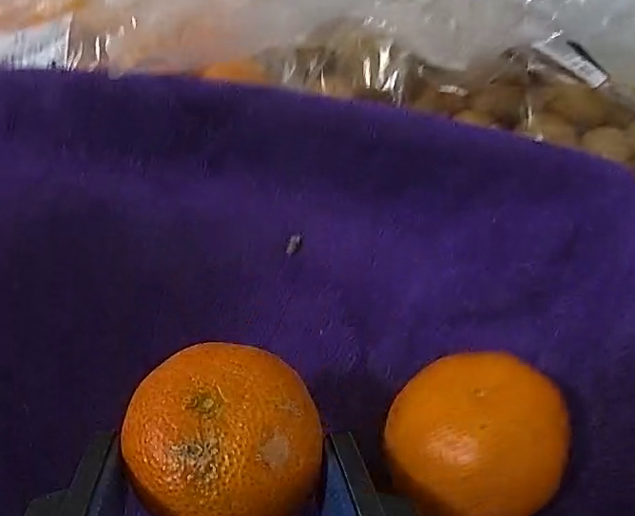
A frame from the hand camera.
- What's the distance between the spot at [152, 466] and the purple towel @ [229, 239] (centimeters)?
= 9.8
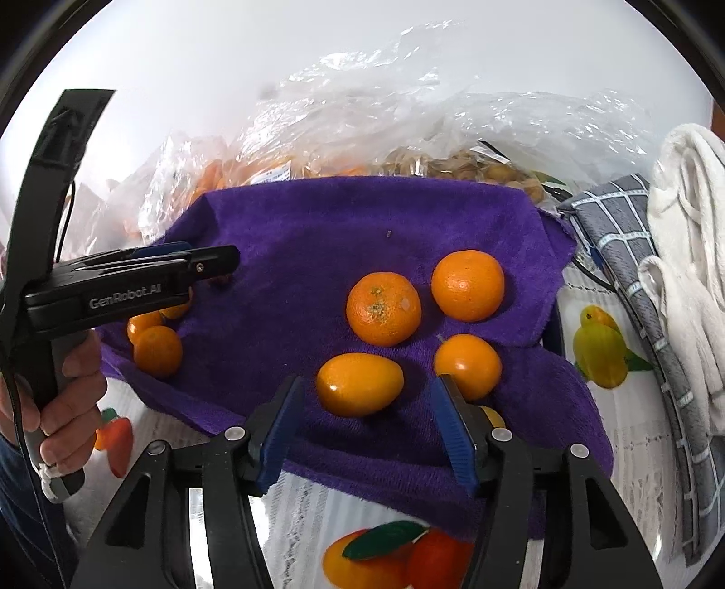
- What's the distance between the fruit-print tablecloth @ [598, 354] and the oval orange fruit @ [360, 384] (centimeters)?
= 15.4
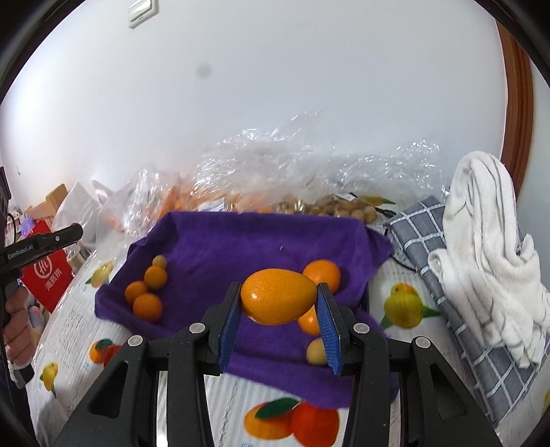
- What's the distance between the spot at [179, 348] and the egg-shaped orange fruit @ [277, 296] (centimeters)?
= 5.4
